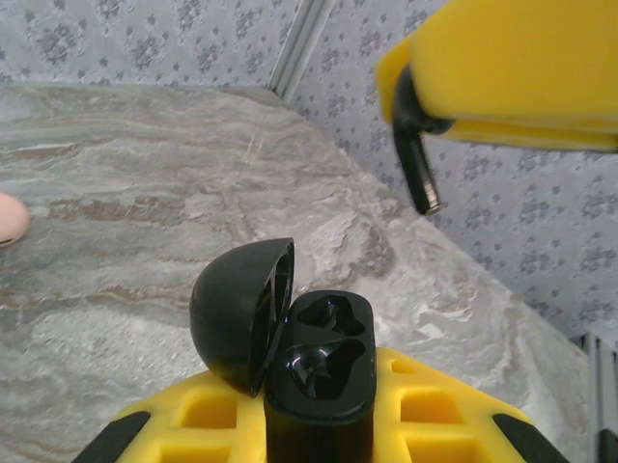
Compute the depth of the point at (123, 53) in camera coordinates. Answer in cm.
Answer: Maybe 51.8 cm.
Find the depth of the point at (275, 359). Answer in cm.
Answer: Close to 7.3 cm.
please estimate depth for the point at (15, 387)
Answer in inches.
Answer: That's 8.7 in.
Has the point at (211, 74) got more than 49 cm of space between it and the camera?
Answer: yes
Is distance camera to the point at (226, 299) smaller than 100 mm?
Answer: yes
